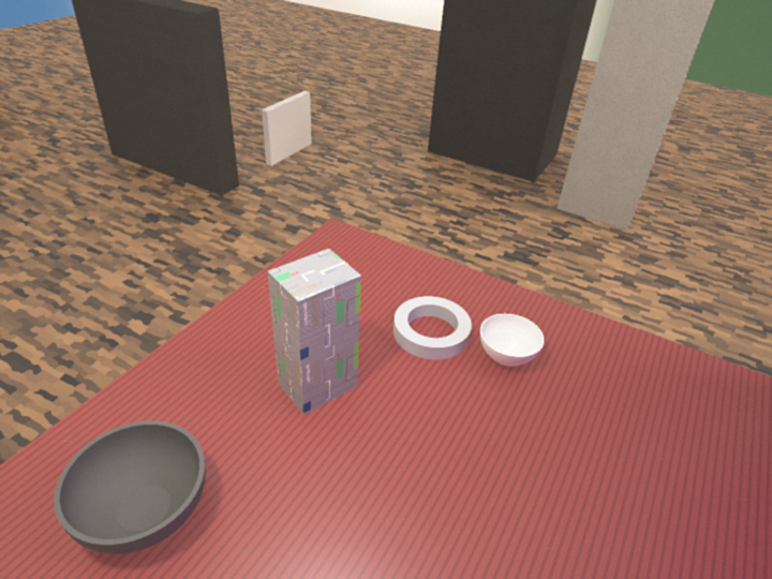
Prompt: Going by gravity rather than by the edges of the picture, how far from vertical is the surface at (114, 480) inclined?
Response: 53 deg.

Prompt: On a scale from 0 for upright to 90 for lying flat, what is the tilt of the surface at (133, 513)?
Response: 90 deg.

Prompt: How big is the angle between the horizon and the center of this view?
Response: 38 deg.

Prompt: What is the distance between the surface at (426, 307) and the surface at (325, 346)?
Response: 244 millimetres.

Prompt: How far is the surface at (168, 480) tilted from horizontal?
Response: 30 deg.

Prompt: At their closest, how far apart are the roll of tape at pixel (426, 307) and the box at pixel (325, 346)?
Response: 98 millimetres.

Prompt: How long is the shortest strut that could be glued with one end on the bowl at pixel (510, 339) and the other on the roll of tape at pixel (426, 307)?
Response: 19 millimetres.

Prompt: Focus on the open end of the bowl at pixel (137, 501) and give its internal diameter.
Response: 131 millimetres.

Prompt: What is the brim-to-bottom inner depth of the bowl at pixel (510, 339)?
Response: 43 millimetres.

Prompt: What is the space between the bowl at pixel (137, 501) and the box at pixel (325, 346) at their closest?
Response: 134 millimetres.

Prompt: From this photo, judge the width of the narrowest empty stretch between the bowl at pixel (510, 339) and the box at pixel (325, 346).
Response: 180 millimetres.

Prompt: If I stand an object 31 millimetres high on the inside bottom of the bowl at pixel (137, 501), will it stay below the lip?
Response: Yes.

